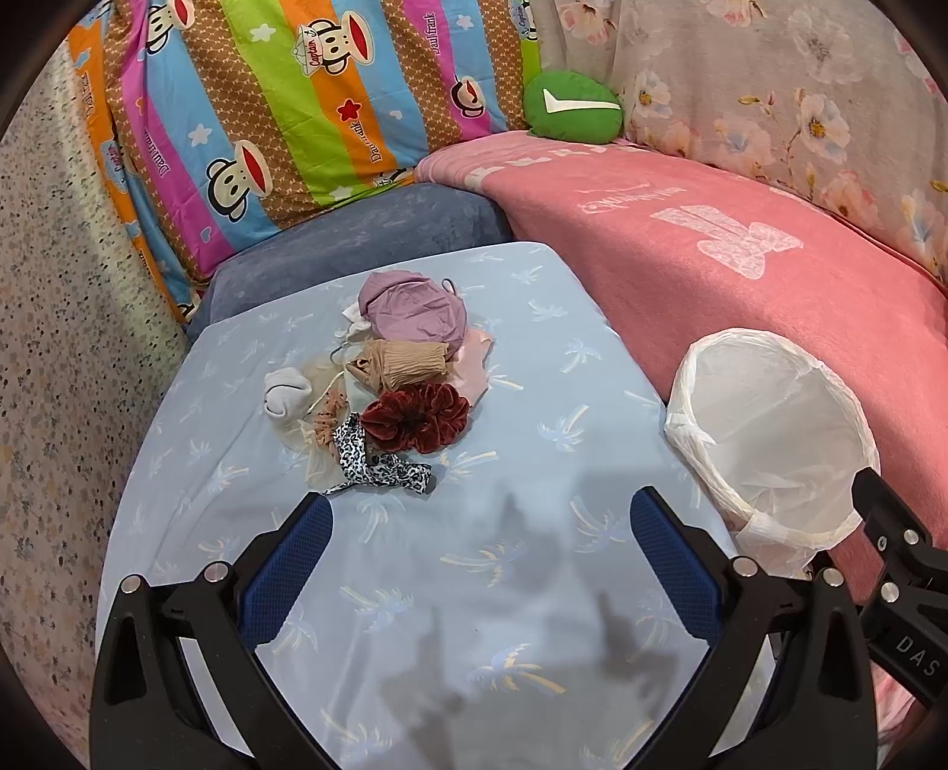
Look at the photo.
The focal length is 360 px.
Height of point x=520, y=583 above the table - 0.0 cm
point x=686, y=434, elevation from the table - 1.8 cm
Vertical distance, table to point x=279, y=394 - 4.3 cm
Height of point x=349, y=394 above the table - 3.5 cm
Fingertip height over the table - 13.2 cm
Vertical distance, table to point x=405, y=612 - 0.0 cm
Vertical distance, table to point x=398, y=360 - 7.5 cm
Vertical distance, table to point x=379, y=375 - 6.8 cm
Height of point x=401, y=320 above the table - 6.5 cm
